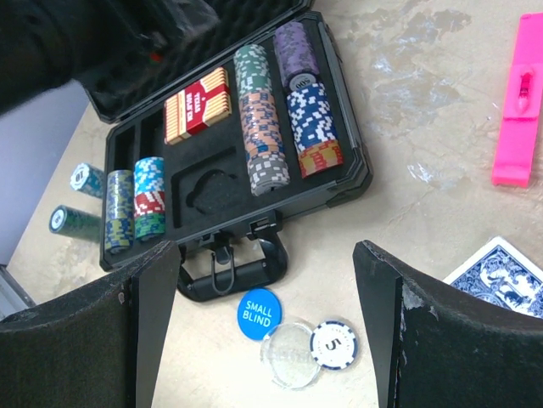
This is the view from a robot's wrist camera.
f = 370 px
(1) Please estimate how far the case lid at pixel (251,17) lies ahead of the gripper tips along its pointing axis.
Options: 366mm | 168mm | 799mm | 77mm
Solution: 366mm
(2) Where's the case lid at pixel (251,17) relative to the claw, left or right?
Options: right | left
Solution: left
